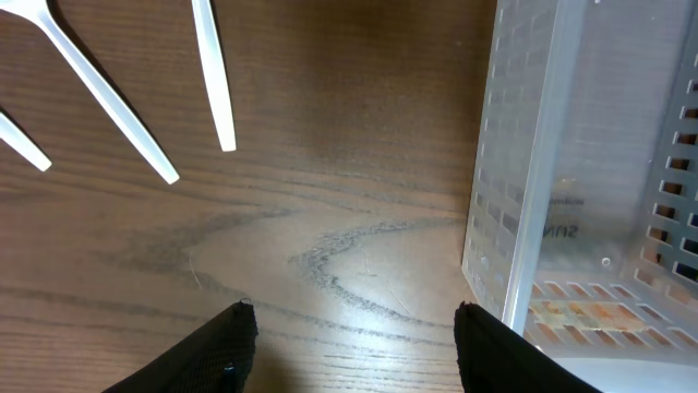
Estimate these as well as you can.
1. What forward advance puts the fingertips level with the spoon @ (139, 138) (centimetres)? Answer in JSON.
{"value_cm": 12.2}
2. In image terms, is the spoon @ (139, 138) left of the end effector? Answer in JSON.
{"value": true}
